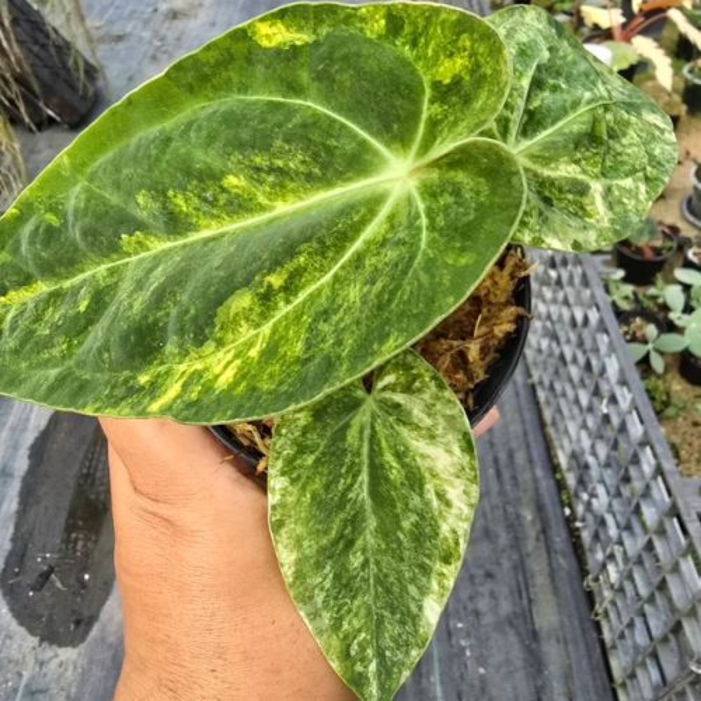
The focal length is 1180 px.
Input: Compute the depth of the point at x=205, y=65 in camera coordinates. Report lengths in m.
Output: 0.35 meters.
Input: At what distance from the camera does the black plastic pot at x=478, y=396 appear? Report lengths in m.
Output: 0.41 meters.
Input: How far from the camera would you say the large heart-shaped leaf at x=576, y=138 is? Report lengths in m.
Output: 0.39 meters.
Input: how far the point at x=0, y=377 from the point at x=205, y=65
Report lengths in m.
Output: 0.11 meters.
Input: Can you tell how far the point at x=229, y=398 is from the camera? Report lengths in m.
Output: 0.33 meters.
